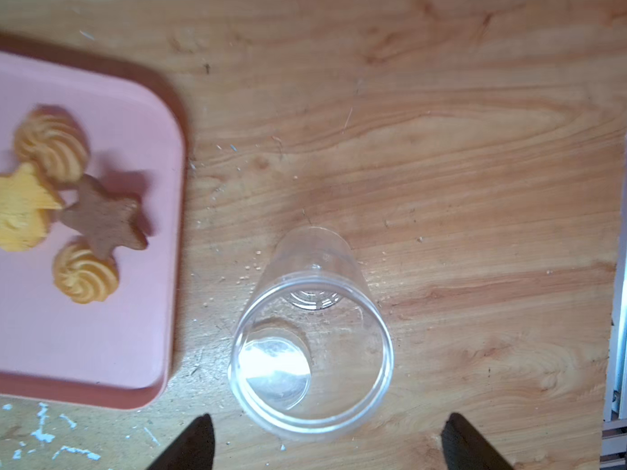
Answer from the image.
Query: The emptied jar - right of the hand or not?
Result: nope
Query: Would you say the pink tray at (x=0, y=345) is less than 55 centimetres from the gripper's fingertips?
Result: yep
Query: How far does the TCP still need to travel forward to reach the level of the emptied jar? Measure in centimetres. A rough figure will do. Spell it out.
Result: thirteen centimetres
